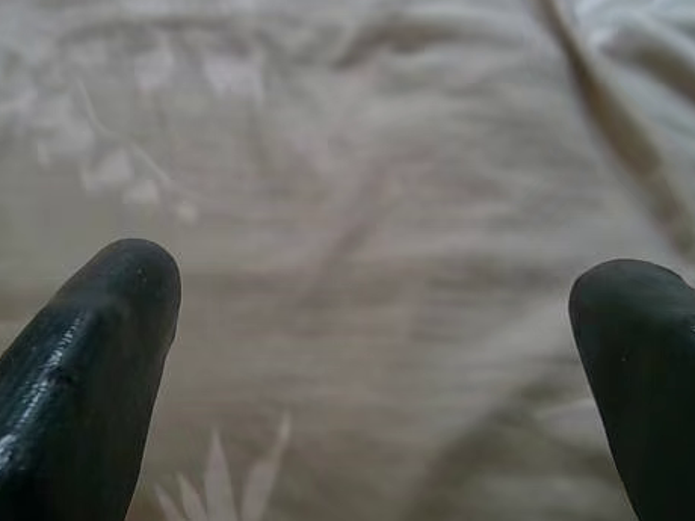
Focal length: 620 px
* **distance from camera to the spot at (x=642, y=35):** 338 mm
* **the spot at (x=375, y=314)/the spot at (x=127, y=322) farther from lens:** The spot at (x=375, y=314)
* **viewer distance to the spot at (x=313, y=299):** 254 mm
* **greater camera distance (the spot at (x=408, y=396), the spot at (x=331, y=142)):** The spot at (x=331, y=142)
